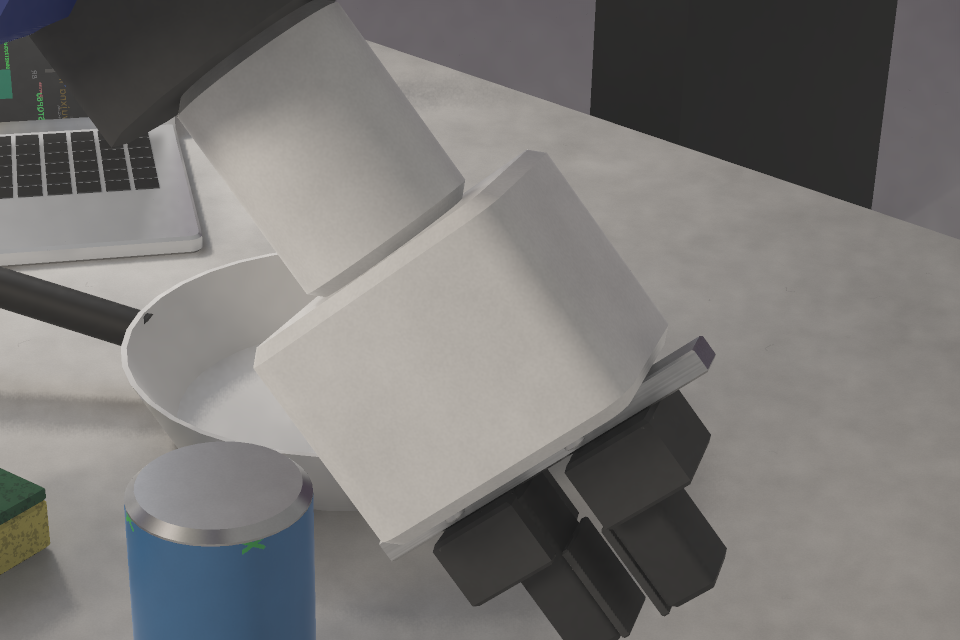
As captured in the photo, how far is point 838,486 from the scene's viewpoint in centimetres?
96.7

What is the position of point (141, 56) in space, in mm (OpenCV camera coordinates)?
(-70, -54, 391)

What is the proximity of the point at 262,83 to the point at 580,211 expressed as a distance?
7.9cm

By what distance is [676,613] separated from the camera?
0.86 metres

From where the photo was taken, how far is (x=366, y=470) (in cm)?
41.9

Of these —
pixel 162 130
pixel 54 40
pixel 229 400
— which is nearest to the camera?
pixel 54 40

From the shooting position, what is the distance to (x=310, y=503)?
745mm

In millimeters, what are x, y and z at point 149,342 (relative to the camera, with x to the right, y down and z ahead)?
(-177, 12, 1017)

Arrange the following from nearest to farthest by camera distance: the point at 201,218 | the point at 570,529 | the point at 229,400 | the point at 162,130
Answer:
the point at 570,529 < the point at 229,400 < the point at 201,218 < the point at 162,130

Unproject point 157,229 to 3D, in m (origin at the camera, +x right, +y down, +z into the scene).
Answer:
(-0.204, -0.057, 1.203)

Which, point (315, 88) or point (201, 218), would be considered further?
point (201, 218)

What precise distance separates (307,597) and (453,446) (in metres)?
0.36

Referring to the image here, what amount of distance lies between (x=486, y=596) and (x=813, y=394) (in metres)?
0.64

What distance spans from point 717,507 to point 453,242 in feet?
1.89

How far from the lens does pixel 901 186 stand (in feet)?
9.72

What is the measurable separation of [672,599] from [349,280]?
0.335 ft

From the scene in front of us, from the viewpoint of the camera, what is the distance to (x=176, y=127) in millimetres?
1396

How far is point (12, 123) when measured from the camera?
134.3 cm

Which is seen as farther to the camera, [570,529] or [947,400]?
[947,400]

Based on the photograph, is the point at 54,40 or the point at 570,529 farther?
the point at 570,529

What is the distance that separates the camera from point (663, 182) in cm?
132.3

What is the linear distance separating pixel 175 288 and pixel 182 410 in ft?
0.25

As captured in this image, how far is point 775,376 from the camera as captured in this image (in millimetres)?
1071
